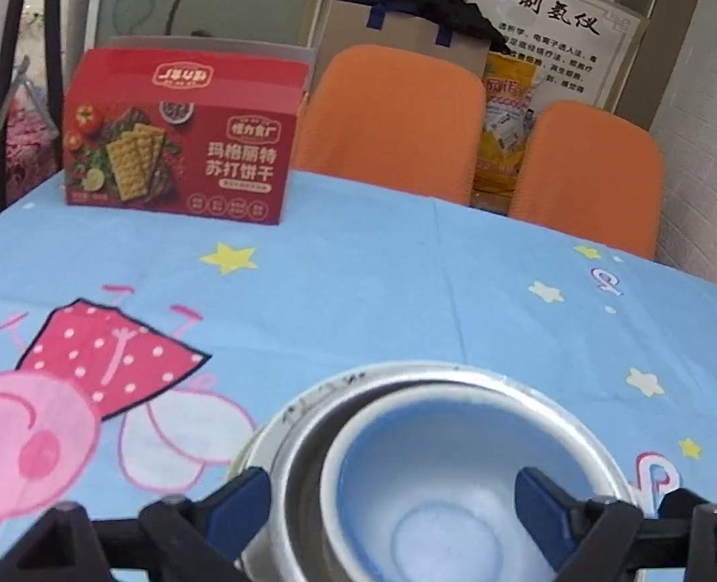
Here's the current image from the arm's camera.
Is it the cracker box at column 178, row 151 or the blue bowl at column 432, row 498 that's farther from the camera?
A. the blue bowl
B. the cracker box
Answer:
B.
Is it the metal bowl at column 291, row 444 or the spot at pixel column 370, row 343 that's farther from the camera?
A. the metal bowl at column 291, row 444
B. the spot at pixel column 370, row 343
Answer:
B.
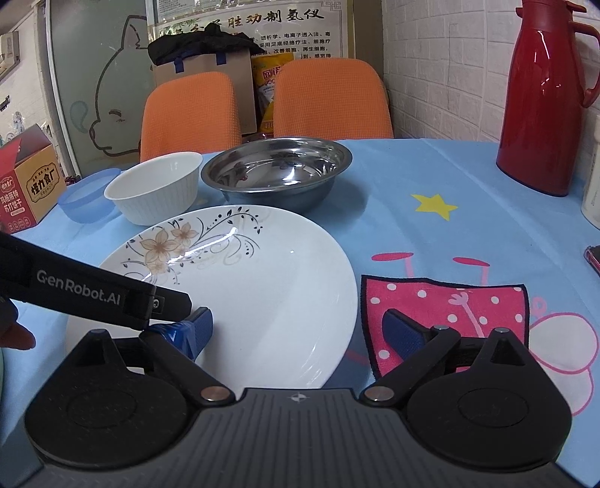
Is it the small blue translucent bowl at column 88, row 195 or the pink dotted cloth at column 450, row 315 that's farther from the camera?
A. the pink dotted cloth
B. the small blue translucent bowl
Answer:
B.
Is it the steel bowl at column 278, row 169 or the white ribbed bowl at column 154, row 192 that's farther from the camera?
A. the white ribbed bowl
B. the steel bowl
Answer:
B.
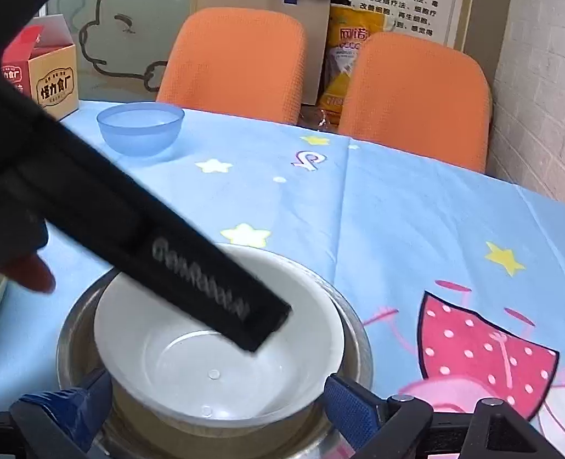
Is it the spot at pixel column 504, row 342 or the spot at pixel column 431, row 15 that's farther from the camera?
A. the spot at pixel column 504, row 342
B. the spot at pixel column 431, row 15
Answer:
B.
Is it the spot at pixel column 13, row 61 or the spot at pixel column 316, row 264 that's farther from the camera?
A. the spot at pixel column 13, row 61
B. the spot at pixel column 316, row 264
Answer:
A.
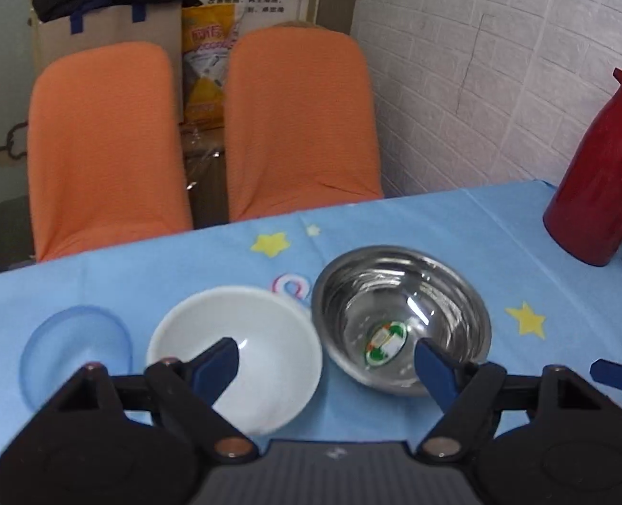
Is it the red thermos at column 615, row 164 or the white bowl at column 253, row 345 that's farther from the camera?
A. the red thermos
B. the white bowl
Answer:
A.
Is it the steel bowl at column 401, row 317 or the spot at pixel column 464, row 206 that's farther from the camera?
A. the spot at pixel column 464, row 206
B. the steel bowl at column 401, row 317
Answer:
A.
